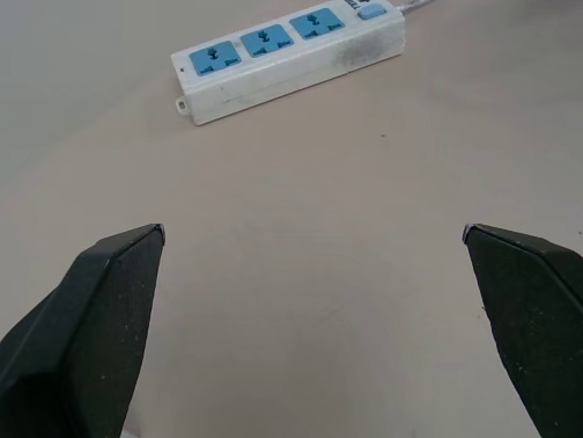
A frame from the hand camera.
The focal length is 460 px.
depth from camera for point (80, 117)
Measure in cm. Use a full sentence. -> In camera coordinates, point (80, 117) has a depth of 34 centimetres.
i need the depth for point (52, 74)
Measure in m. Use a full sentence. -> From the lens, point (52, 74) is about 0.38 metres away.
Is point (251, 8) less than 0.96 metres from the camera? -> yes
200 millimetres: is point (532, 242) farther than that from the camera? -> no
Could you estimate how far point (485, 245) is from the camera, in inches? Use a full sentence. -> The camera is separated from point (485, 245) by 4 inches.
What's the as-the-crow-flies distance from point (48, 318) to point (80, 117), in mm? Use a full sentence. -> The vector from point (48, 318) to point (80, 117) has a length of 323 millimetres.
